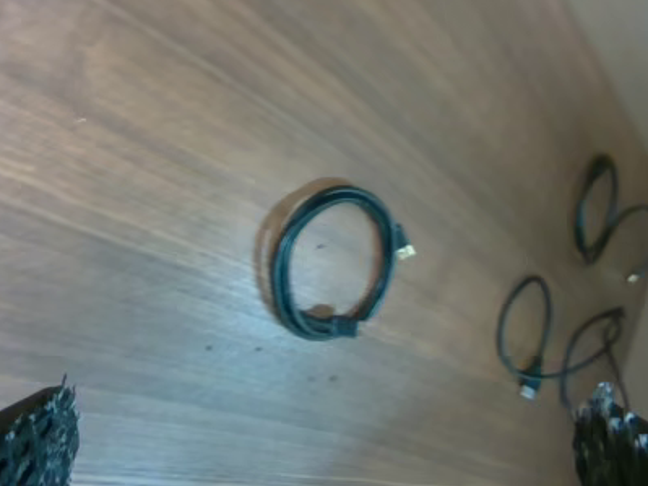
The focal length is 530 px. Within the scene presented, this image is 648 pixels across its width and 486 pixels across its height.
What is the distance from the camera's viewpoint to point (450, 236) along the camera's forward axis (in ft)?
1.563

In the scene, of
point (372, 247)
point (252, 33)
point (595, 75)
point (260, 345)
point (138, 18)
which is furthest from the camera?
point (595, 75)

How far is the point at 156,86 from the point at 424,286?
0.283m

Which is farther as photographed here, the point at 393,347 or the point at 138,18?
the point at 393,347

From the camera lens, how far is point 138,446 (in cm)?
31.1

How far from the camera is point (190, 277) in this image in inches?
12.32

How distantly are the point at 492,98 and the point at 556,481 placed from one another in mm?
578

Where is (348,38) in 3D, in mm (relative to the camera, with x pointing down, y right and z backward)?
(-140, 17, -357)

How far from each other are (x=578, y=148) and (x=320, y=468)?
46.2cm

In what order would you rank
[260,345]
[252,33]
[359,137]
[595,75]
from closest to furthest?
[252,33]
[260,345]
[359,137]
[595,75]

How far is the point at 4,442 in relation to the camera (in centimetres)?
7.6

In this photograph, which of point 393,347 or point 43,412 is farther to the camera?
point 393,347

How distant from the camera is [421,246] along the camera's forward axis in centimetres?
45.0

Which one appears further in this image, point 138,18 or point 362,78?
point 362,78

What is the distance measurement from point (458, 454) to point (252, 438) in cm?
28.3

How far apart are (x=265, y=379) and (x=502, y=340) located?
0.316m

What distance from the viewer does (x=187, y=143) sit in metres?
0.296

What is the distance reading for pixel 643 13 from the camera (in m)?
0.510

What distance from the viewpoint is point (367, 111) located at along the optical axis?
38.2 centimetres

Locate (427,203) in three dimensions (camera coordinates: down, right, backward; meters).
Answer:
(-0.033, 0.088, -0.446)

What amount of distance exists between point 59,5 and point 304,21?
145 millimetres

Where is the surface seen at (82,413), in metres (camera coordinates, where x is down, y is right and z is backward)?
(0.092, -0.130, -0.286)

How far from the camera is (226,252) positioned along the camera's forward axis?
326 mm
